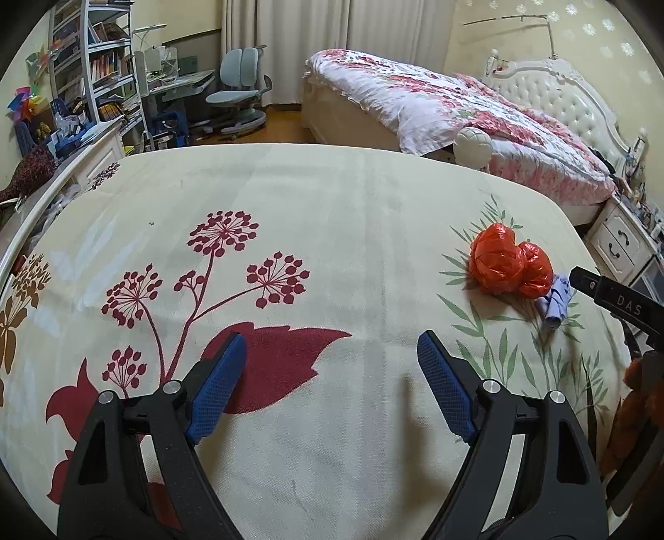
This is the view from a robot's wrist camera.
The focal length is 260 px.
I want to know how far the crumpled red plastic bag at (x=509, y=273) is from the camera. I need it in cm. 13.4 centimeters
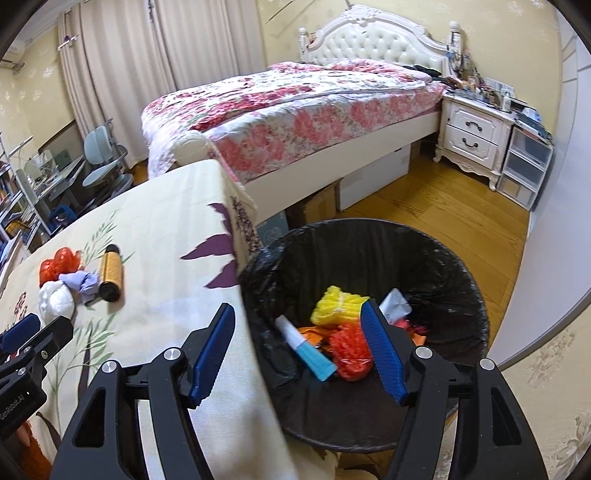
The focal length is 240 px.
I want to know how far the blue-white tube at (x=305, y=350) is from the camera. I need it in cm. 24.3 centimeters
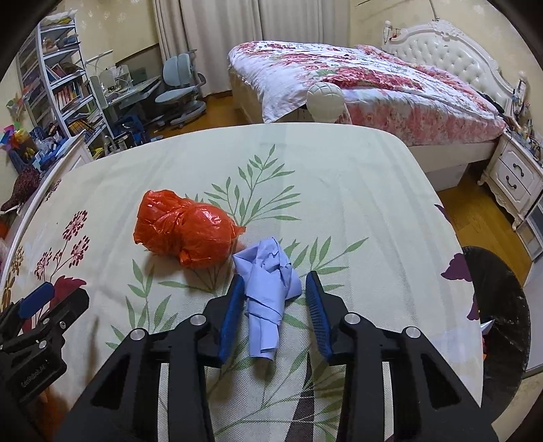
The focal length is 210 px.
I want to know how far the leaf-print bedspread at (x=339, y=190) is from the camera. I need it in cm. 17.6 centimeters
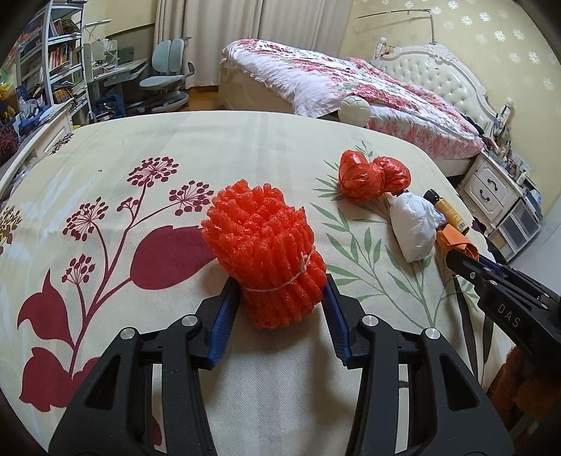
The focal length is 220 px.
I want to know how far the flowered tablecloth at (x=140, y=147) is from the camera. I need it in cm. 21.6 centimeters
